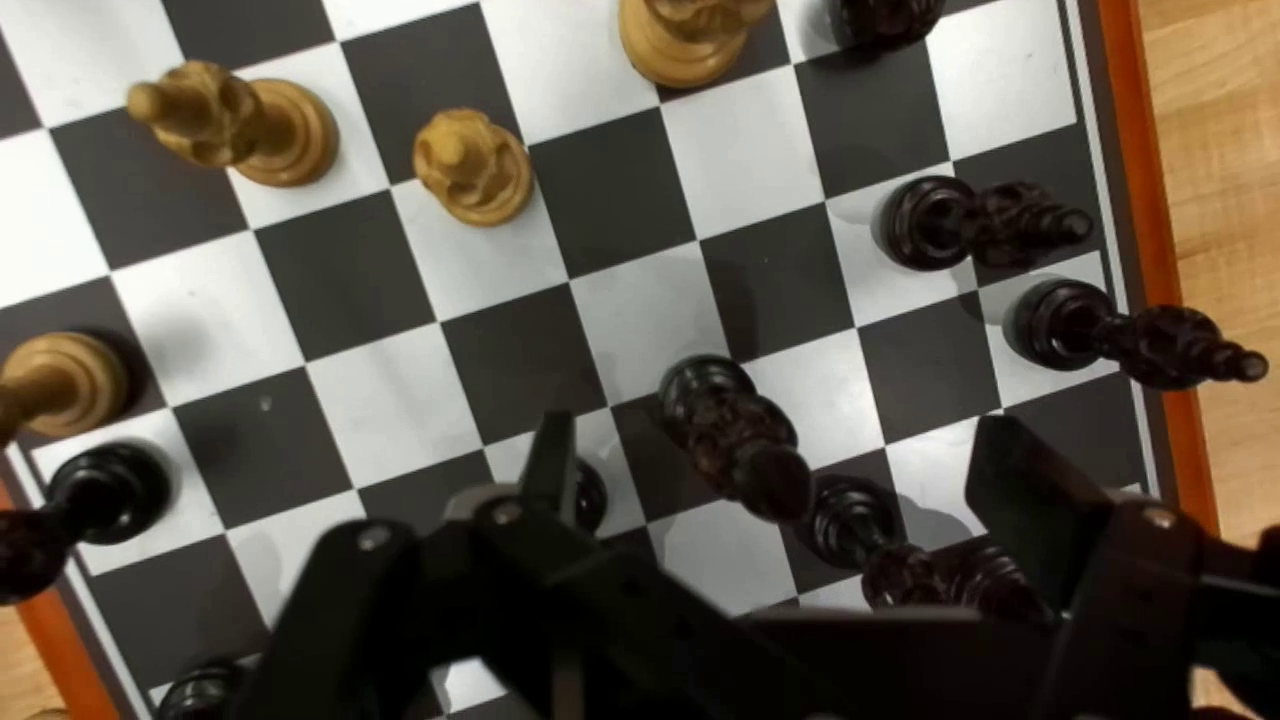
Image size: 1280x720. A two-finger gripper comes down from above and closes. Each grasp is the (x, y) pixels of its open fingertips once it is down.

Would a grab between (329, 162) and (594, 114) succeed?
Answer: Yes

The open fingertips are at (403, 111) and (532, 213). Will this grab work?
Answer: Yes

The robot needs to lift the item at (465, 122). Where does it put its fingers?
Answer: [[422, 240], [516, 80]]

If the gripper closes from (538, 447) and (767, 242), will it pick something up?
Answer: No

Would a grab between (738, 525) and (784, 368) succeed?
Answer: Yes

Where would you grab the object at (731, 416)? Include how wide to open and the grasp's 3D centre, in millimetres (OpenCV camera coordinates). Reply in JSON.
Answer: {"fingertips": [[631, 542], [854, 344]], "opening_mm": 71, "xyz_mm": [24, 20, 174]}

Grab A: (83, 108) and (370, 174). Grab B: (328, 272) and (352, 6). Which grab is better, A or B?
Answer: A

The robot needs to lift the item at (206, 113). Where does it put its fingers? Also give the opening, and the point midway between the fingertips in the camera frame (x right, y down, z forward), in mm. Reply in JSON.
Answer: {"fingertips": [[120, 122], [339, 127]], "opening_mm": 47, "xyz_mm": [-91, -52, 163]}

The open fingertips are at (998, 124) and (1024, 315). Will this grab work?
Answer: Yes

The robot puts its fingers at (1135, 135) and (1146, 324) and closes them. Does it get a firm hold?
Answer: No

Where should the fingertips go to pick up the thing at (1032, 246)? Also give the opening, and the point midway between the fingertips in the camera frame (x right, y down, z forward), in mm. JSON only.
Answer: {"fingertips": [[887, 277], [1092, 170]], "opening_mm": 57, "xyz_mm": [87, -34, 182]}

